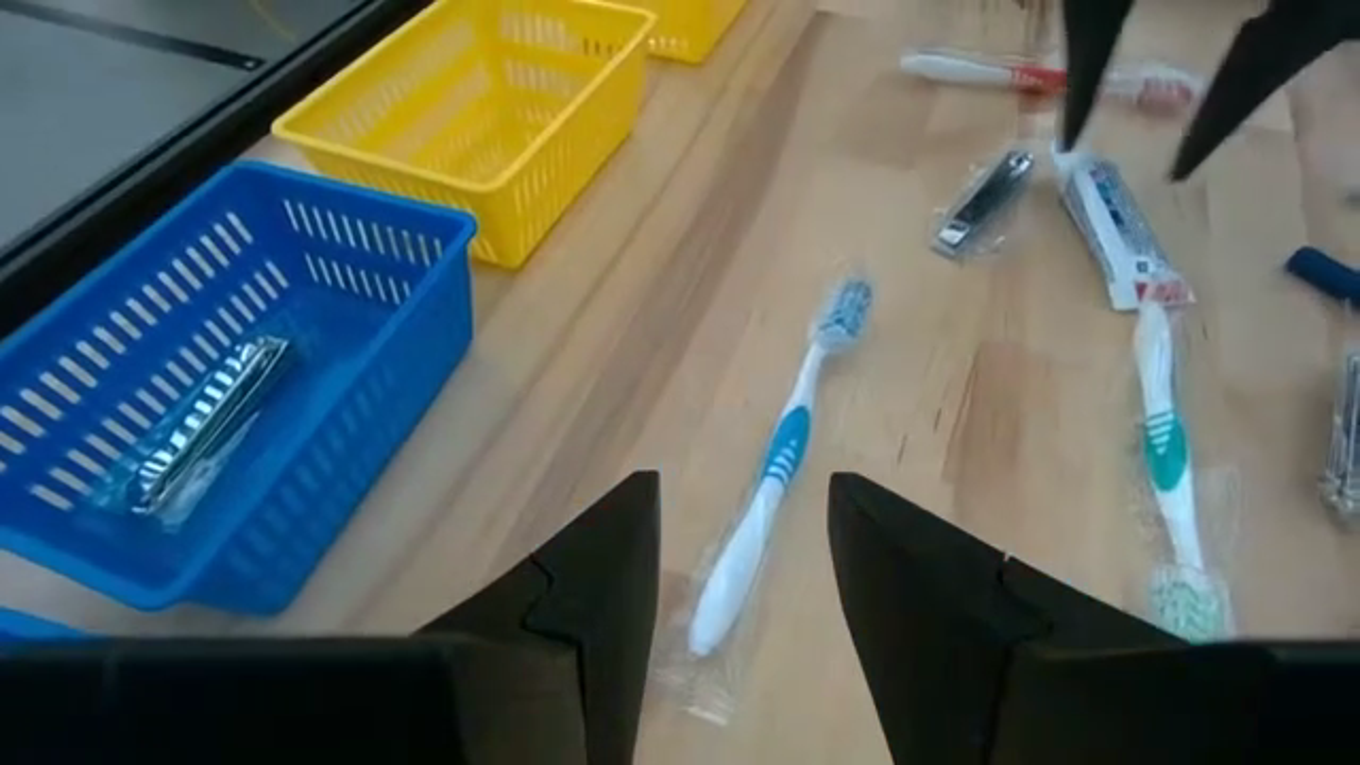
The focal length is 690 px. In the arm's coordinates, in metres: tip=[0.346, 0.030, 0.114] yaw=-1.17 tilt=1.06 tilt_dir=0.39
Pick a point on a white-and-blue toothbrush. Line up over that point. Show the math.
White-and-blue toothbrush: pixel (776, 479)
Where the gripper would land: (717, 720)
Gap right in the picture ≈ 0.021 m
Gap up in the picture ≈ 0.073 m
Picture right, in the arm's axes = (cos(yaw), sin(yaw)) = (cos(-1.17), sin(-1.17)) = (0.390, -0.921)
Picture up, in the arm's axes = (-sin(yaw), cos(yaw)) = (0.921, 0.390)
Move = gap right × picture right + gap up × picture up = 0.021 × (0.390, -0.921) + 0.073 × (0.921, 0.390) = (0.075, 0.009) m
Goal = tip + move = (0.346, 0.030) + (0.075, 0.009) = (0.421, 0.039) m
Length of the move = √(0.075² + 0.009²) = 0.076 m
Lined up before moving (within 0.02 m)? 0.076 ≥ 0.02, so no
